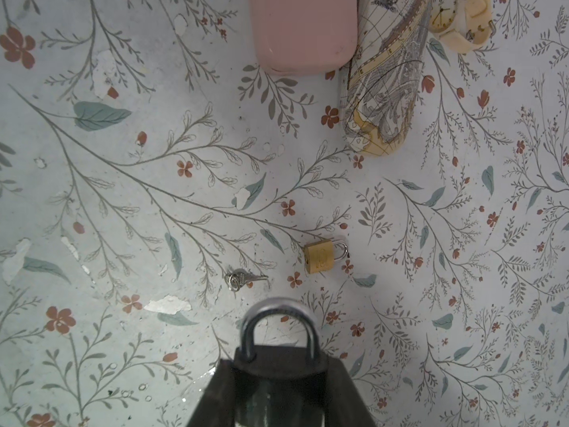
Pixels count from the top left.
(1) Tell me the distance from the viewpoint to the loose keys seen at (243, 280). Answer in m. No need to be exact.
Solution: Approximately 0.23 meters.
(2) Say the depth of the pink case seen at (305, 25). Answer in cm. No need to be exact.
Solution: Looks like 18 centimeters.
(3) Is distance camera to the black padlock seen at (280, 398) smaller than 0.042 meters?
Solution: No.
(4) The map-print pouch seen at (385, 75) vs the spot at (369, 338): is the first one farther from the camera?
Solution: No.
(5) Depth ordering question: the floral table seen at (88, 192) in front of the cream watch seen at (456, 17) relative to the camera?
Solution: Yes.
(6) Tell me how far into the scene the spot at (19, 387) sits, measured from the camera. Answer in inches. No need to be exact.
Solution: It's about 7 inches away.
